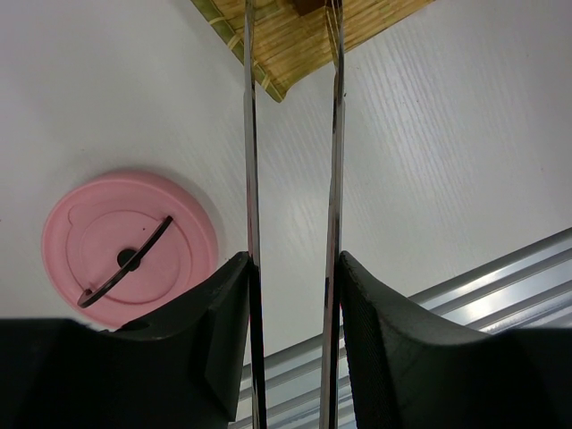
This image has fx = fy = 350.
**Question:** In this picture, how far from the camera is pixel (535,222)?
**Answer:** Roughly 27.8 cm.

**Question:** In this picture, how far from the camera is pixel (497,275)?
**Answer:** Roughly 29.0 cm.

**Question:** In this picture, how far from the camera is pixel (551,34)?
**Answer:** Roughly 23.6 cm.

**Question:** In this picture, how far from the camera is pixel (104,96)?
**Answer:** Roughly 23.3 cm.

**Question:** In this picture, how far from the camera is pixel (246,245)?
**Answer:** Roughly 27.1 cm.

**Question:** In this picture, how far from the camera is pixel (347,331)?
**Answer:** Roughly 11.9 cm.

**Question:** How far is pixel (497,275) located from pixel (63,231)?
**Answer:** Roughly 33.7 cm.

